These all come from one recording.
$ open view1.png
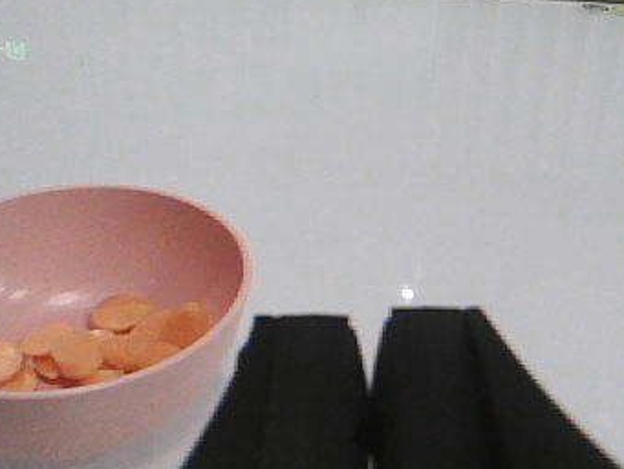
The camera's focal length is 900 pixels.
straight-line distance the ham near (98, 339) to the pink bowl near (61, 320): 27 millimetres
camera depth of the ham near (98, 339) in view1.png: 374 millimetres
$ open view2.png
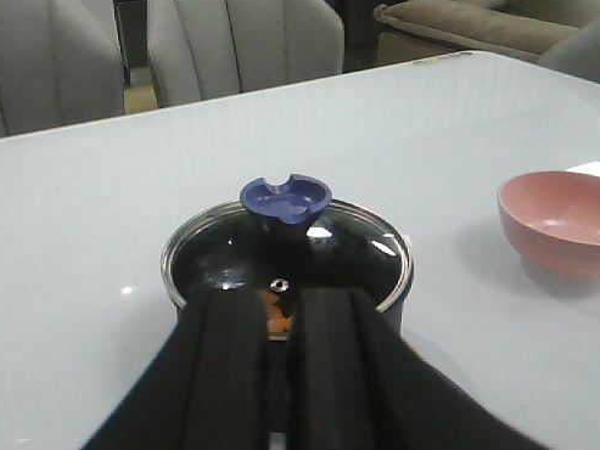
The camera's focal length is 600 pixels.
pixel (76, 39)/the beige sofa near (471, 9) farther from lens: The beige sofa near (471, 9)
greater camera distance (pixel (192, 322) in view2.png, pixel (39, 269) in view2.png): Pixel (39, 269) in view2.png
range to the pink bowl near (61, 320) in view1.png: 393 millimetres
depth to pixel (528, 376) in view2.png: 443 millimetres
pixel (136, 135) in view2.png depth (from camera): 839 millimetres
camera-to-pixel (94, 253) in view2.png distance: 582 millimetres
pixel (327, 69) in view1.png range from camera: 690 millimetres
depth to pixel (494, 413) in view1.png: 91 millimetres
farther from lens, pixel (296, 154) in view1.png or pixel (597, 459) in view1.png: Pixel (296, 154) in view1.png
